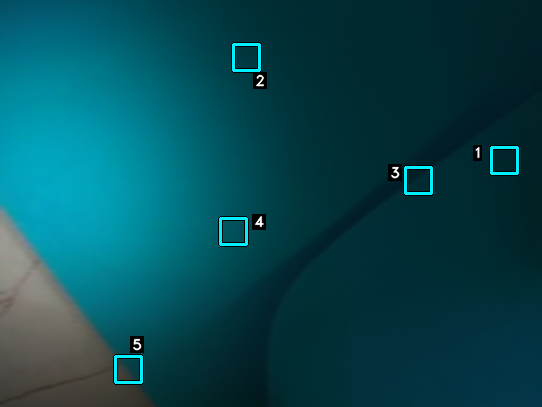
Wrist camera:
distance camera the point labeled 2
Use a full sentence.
The camera is separated from the point labeled 2 by 8.6 cm.
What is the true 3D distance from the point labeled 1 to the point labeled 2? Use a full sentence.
The estimated distance from the point labeled 2 to the point labeled 1 is 4.4 cm.
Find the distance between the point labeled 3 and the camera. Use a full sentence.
The distance from the camera to the point labeled 3 is 9.6 cm.
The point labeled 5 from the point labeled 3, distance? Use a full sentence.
The distance separating the point labeled 5 and the point labeled 3 is roughly 4.9 cm.
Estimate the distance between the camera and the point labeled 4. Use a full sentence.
The camera depth at the point labeled 4 is 8.8 cm.
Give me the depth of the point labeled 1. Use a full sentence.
The depth of the point labeled 1 is 10.1 cm.
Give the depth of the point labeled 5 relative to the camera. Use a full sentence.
The distance between the lens and the point labeled 5 is 8.6 cm.
